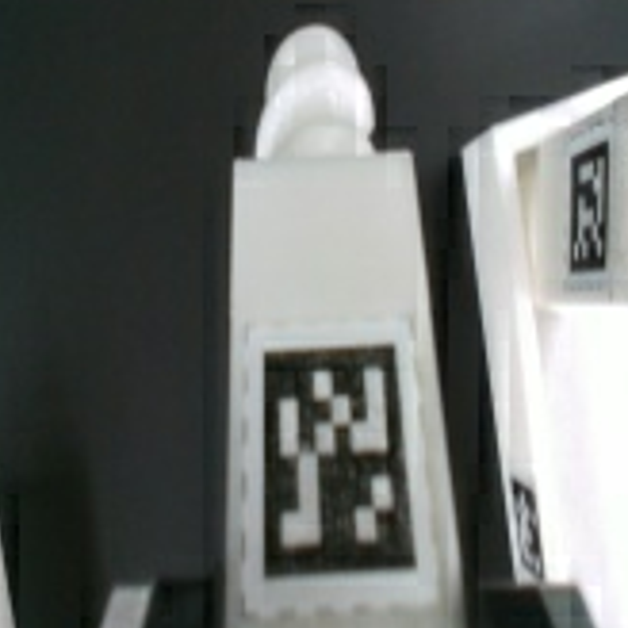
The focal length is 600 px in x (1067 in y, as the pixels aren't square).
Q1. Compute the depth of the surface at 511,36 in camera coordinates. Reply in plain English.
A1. About 9.3 inches from the camera.

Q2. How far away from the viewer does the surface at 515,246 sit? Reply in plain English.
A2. I'd estimate 8.2 inches.

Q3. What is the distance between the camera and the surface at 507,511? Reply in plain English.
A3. Somewhere near 9.3 inches.

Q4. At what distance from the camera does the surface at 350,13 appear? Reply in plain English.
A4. About 9.1 inches.

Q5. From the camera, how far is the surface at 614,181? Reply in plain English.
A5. 6.5 inches, roughly.

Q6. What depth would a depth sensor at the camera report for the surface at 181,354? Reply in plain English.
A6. Roughly 9.0 inches from the viewpoint.

